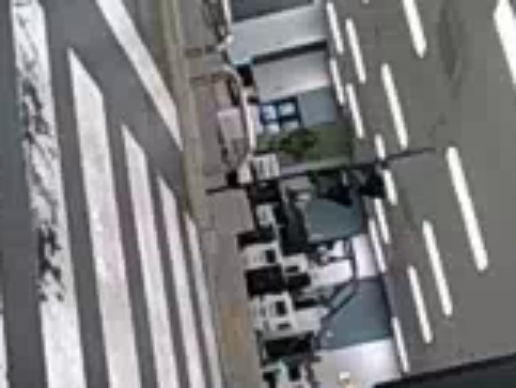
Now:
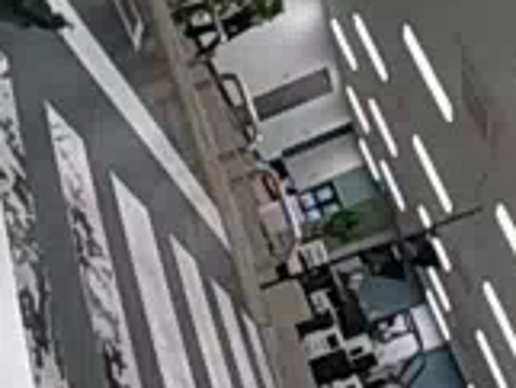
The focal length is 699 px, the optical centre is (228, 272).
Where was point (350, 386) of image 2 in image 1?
[281, 301]
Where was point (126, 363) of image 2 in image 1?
[60, 246]
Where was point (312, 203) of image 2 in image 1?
[273, 116]
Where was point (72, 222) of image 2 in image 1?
[21, 94]
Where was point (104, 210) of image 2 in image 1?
[57, 87]
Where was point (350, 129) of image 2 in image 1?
[324, 47]
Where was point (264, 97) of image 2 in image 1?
out of view
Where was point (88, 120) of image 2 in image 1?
out of view
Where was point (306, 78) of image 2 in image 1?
out of view
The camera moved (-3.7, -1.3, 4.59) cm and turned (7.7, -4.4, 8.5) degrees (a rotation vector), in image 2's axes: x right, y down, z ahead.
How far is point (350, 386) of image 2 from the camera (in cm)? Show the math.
Match in image 1: (281, 301)
Lens distortion: small
Corrected for the turn = (281, 301) rotated by (-7.7, 4.4, -8.5) degrees = (347, 384)
Disparity in x = 347 - 350 = -3 px, too small to triangulate
Estimated depth ~ 965.6 cm
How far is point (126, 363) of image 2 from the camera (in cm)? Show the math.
Match in image 1: (60, 246)
Lens distortion: small
Corrected for the turn = (60, 246) rotated by (-7.7, 4.4, -8.5) degrees = (120, 361)
Disparity in x = 120 - 126 = -6 px, too small to triangulate
Estimated depth ~ 310.9 cm
